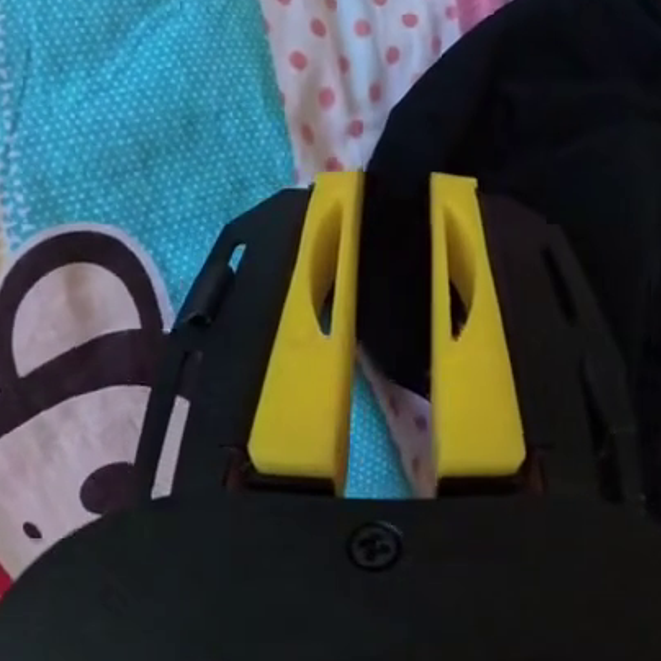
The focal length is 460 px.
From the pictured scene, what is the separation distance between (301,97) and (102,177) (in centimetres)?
8.4

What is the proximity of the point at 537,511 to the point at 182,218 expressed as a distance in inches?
5.62

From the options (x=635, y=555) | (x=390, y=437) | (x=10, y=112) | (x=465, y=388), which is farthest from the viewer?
(x=390, y=437)

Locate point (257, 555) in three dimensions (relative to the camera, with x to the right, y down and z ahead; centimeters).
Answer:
(-1.0, 2.9, 5.7)

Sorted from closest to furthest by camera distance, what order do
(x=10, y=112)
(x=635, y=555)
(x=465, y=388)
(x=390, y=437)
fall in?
(x=635, y=555) → (x=465, y=388) → (x=10, y=112) → (x=390, y=437)

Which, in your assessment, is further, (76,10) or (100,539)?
(76,10)

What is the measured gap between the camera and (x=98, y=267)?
14.8cm

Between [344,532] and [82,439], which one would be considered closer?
[344,532]

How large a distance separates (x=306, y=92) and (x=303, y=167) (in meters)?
0.032

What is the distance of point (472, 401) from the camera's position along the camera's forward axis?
7.4 centimetres

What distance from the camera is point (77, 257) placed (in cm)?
14.4

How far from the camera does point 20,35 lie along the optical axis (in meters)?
0.117

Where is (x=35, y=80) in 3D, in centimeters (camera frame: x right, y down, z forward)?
(-10.5, -7.5, 12.5)

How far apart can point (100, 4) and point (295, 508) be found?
0.169 m

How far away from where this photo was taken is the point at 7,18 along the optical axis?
0.373ft

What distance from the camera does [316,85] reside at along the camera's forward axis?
0.564 feet

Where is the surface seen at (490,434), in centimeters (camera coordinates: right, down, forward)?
(2.4, 1.7, 7.0)

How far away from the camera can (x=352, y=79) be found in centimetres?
18.0

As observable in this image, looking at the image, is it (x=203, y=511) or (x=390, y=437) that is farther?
(x=390, y=437)

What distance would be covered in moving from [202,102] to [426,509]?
0.499 ft

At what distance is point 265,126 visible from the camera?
0.537 feet

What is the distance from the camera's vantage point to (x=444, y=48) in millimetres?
194

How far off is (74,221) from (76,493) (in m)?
0.095
